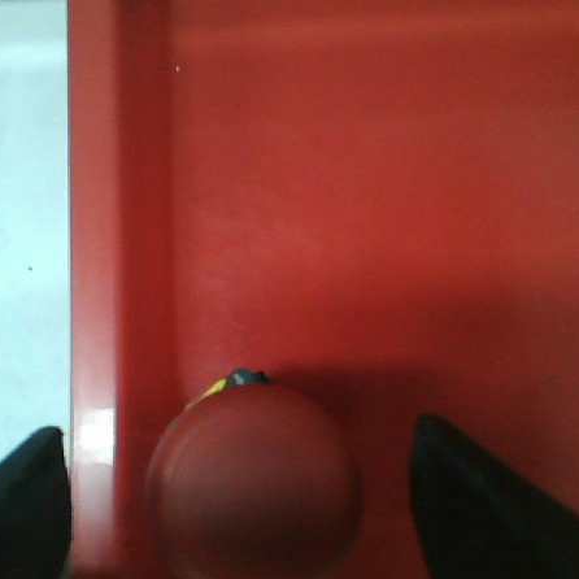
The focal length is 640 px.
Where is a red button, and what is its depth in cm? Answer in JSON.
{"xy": [253, 500], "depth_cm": 10.8}
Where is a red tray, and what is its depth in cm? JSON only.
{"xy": [409, 234], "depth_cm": 18.9}
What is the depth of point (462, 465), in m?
0.09
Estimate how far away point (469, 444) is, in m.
0.10
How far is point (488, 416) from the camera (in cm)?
18.2
